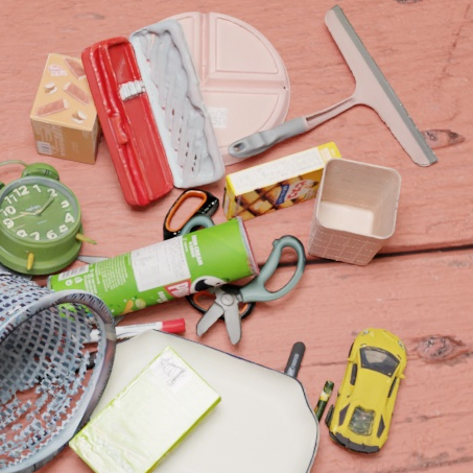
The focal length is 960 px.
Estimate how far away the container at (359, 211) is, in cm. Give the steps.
Edge pixels: (365, 163), (345, 263)
Actual size parallel to the image plane ≈ 12.1 cm
Size in the image = sqrt((365 - 345)^2 + (263 - 163)^2) = 102 px
Distance from the camera = focal length * actual size / size in the image = 960 * 12.1 / 102 = 113.9 cm
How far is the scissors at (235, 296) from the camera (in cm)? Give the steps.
Edge pixels: (200, 216), (200, 337)
Actual size parallel to the image plane ≈ 14.3 cm
Size in the image = 337 - 216 = 121 px
Distance from the camera = focal length * actual size / size in the image = 960 * 14.3 / 121 = 113.5 cm
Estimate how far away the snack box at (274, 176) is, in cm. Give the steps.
Edge pixels: (224, 194), (340, 157)
Actual size parallel to the image plane ≈ 14.8 cm
Size in the image = sqrt((340 - 224)^2 + (194 - 157)^2) = 122 px
Distance from the camera = focal length * actual size / size in the image = 960 * 14.8 / 122 = 116.5 cm
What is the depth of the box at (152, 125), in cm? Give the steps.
Edge pixels: (135, 31), (184, 189)
Actual size parallel to the image plane ≈ 19.7 cm
Size in the image = sqrt((184 - 135)^2 + (189 - 31)^2) = 165 px
Distance from the camera = focal length * actual size / size in the image = 960 * 19.7 / 165 = 114.6 cm
